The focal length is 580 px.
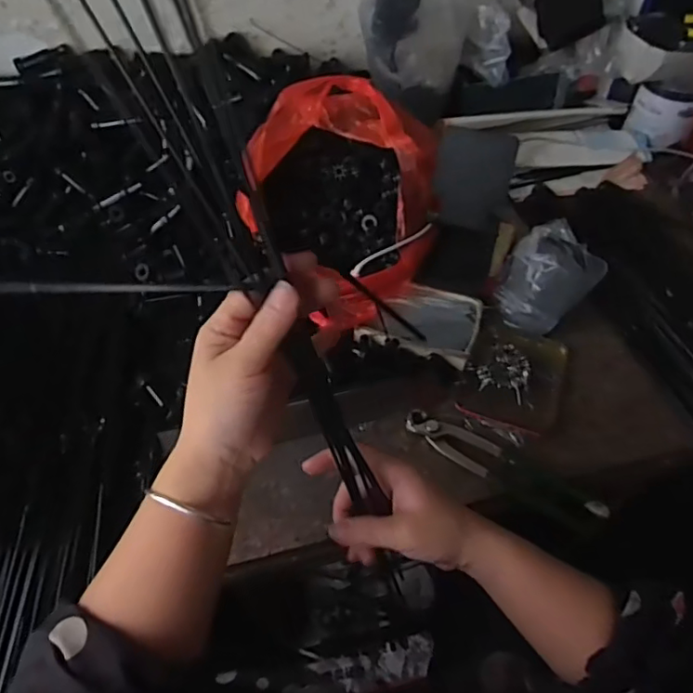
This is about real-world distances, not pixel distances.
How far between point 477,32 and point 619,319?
1.368 ft

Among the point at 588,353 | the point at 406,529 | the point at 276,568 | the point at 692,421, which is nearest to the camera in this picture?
the point at 406,529

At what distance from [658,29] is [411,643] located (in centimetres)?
108.5

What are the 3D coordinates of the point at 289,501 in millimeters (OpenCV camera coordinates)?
(-54, 147, 550)

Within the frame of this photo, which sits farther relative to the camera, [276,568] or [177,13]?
[276,568]

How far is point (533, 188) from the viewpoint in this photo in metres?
0.78

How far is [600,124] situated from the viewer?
0.88 m

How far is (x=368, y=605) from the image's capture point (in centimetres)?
117.4

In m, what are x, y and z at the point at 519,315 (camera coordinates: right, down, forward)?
(0.192, -0.035, 0.642)

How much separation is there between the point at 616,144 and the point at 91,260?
28.16 inches

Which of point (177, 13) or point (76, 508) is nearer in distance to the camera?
point (76, 508)

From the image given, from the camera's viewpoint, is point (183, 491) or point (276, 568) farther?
point (276, 568)

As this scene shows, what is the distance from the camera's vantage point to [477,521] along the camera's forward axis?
408 millimetres

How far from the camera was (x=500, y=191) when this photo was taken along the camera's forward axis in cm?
61.6

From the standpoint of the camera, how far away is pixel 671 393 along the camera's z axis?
59.9 cm

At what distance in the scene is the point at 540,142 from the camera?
82.5 centimetres

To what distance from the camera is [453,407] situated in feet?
1.97

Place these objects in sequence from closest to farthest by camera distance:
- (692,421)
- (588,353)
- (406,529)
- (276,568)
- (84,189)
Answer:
(406,529)
(692,421)
(588,353)
(84,189)
(276,568)

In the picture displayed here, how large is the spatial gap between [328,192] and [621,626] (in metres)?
0.52

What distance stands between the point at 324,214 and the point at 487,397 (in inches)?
10.92

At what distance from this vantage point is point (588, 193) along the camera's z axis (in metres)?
0.75

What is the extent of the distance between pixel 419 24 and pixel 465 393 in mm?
476

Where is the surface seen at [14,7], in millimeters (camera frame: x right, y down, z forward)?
(-405, -413, 706)
